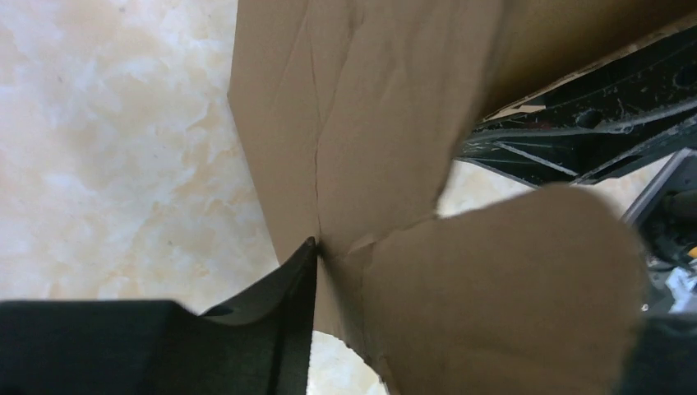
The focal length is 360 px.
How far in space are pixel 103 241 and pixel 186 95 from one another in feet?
0.36

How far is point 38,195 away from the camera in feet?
0.69

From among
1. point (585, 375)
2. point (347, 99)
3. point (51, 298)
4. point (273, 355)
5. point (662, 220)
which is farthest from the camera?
point (662, 220)

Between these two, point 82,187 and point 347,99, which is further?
point 82,187

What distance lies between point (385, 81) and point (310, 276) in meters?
0.07

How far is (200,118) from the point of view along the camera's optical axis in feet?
0.82

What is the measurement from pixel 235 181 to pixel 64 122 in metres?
0.11

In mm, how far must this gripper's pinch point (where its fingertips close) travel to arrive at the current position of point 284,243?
86

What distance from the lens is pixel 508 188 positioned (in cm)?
34.6

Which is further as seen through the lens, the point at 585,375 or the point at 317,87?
the point at 317,87

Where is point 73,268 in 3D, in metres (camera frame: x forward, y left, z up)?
(0.212, 0.170, -0.043)

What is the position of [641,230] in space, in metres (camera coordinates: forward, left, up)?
(0.403, -0.330, -0.037)

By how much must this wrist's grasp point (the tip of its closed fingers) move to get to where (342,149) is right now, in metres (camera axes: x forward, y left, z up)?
(-0.013, 0.005, 0.038)

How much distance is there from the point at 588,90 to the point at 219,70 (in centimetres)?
23.4

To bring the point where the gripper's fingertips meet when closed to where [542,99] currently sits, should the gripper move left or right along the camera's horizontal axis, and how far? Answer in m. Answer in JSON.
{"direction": "right", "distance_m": 0.090}

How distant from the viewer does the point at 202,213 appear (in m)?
0.24

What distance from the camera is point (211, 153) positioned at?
0.25m

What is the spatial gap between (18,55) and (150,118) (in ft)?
0.26

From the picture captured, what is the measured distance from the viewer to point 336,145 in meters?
0.14

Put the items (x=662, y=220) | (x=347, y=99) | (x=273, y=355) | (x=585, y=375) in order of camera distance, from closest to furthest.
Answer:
(x=585, y=375)
(x=273, y=355)
(x=347, y=99)
(x=662, y=220)

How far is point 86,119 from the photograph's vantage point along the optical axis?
225 millimetres

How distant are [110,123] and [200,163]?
6.1 centimetres

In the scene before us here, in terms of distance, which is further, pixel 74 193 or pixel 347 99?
pixel 74 193

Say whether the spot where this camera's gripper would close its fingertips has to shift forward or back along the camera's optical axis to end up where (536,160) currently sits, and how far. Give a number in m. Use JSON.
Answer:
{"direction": "forward", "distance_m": 0.052}

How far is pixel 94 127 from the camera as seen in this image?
0.23 metres

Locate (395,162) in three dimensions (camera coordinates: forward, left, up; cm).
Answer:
(11.1, -1.3, 1.1)

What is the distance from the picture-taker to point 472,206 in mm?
326
